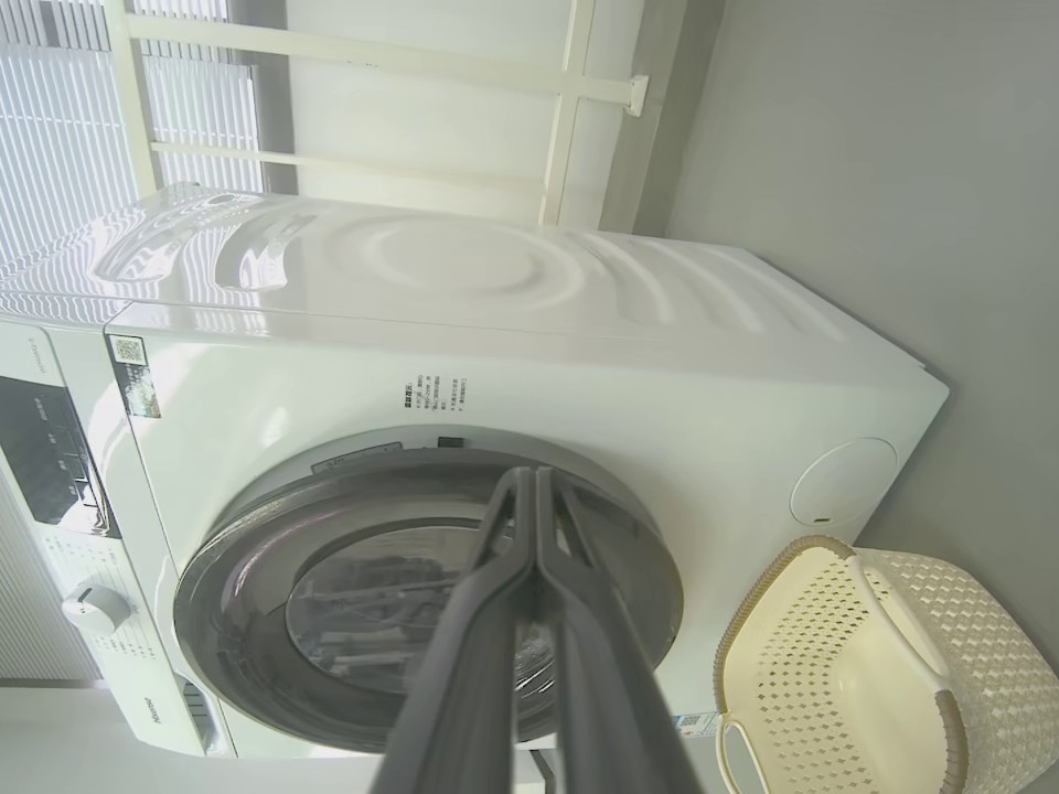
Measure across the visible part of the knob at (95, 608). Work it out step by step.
True span: about 5.6 cm
Endpoints: (75, 588), (115, 629)
Span in the image = sqrt((115 - 75)^2 + (629 - 588)^2) = 57 px
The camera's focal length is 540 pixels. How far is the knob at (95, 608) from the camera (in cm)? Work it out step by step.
Depth = focal length * true span / span in the image = 540 * 5.6 / 57 = 53.1 cm
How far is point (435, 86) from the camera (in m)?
1.111
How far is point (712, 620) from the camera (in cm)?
57.9
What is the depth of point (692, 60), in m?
0.987
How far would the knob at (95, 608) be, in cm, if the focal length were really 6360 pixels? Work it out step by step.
Depth = focal length * true span / span in the image = 6360 * 5.6 / 57 = 624.8 cm
